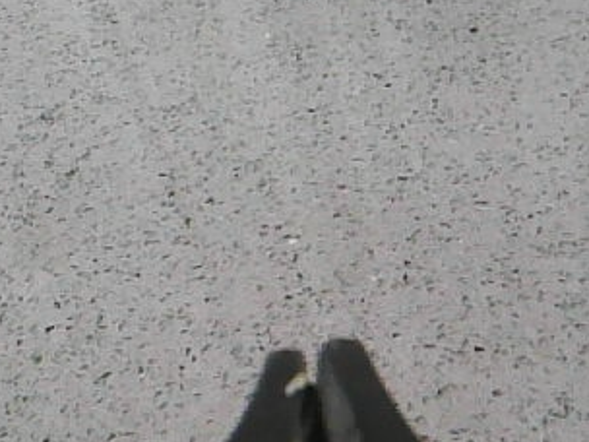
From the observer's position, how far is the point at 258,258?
0.307 m

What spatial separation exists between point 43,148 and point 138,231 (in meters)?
0.063

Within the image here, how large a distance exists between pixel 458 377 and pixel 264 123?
0.127m

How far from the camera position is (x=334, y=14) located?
386mm

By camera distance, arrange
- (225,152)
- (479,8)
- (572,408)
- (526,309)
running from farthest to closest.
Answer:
(479,8) → (225,152) → (526,309) → (572,408)

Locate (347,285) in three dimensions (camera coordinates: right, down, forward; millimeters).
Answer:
(16, 20, 294)

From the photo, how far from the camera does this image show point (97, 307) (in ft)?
0.998

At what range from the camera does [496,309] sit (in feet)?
0.917

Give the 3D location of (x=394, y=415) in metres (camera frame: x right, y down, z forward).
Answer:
(0.010, 0.019, 0.096)

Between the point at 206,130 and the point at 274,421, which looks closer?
the point at 274,421

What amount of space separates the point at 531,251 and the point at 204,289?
102 millimetres

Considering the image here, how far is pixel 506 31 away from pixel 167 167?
139 millimetres

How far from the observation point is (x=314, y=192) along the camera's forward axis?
1.058 ft

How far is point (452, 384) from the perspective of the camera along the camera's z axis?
266mm

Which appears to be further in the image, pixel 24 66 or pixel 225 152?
pixel 24 66

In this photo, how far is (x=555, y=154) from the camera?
12.45 inches

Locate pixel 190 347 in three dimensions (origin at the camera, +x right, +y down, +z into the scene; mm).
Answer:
(-31, 38, 288)

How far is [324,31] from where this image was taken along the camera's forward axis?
380 mm

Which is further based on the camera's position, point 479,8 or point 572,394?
point 479,8

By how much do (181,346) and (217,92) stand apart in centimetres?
11.5

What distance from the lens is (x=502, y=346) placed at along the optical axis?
0.271 m

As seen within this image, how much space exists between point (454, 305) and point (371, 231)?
39mm

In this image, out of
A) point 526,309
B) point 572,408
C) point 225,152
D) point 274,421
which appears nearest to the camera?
point 274,421
